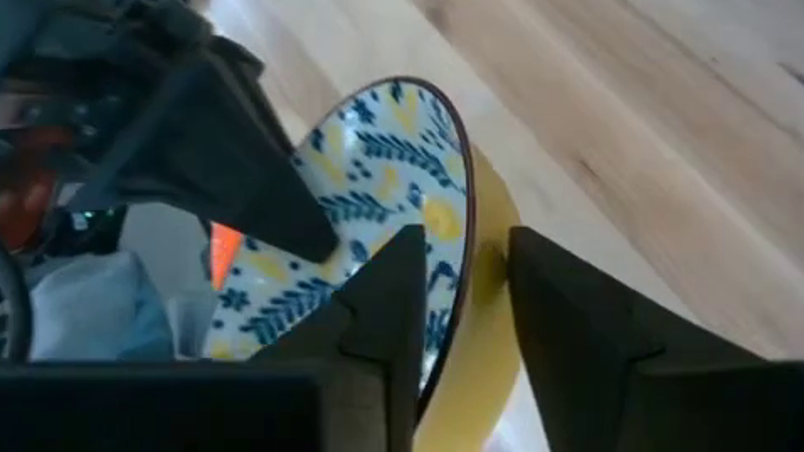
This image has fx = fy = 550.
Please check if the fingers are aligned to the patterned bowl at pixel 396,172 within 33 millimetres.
yes
